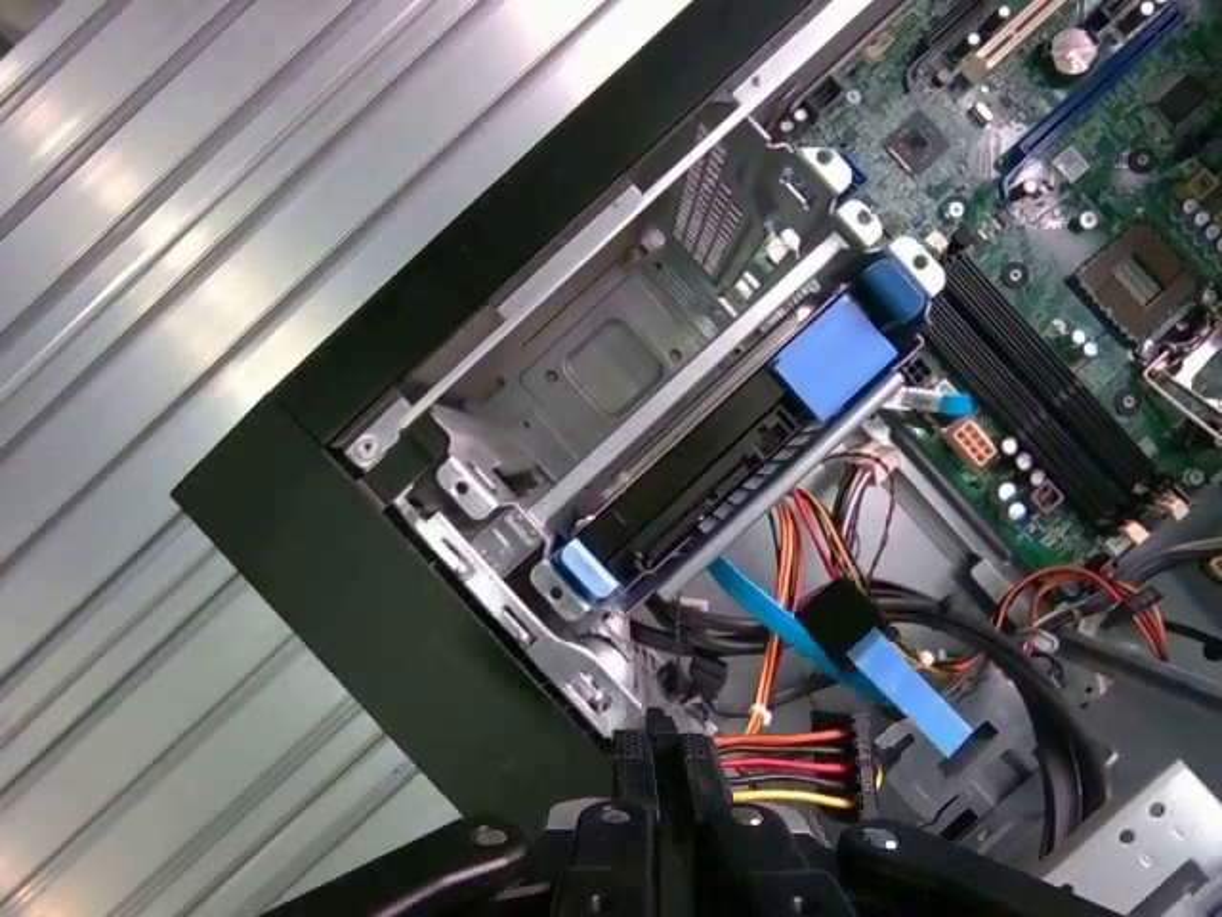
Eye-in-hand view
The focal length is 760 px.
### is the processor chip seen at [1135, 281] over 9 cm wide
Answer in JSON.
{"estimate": false}

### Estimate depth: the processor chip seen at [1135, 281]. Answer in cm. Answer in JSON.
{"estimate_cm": 32.5}

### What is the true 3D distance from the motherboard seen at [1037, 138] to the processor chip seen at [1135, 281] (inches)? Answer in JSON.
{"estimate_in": 3.0}

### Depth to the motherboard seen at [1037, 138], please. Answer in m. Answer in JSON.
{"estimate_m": 0.324}

